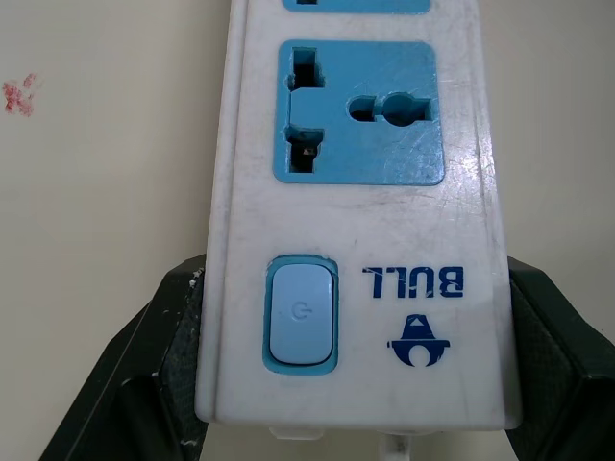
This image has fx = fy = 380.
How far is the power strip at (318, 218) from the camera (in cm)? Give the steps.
Real size ≈ 5.9 cm
Opposite edges: (209, 218), (502, 218)
Size in pixels = 502 - 209 = 293 px
Depth = focal length × real size / size in pixels = 380 × 5.9 / 293 = 7.7 cm
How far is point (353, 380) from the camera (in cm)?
6.9
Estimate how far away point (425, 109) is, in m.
0.083
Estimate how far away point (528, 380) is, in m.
0.068
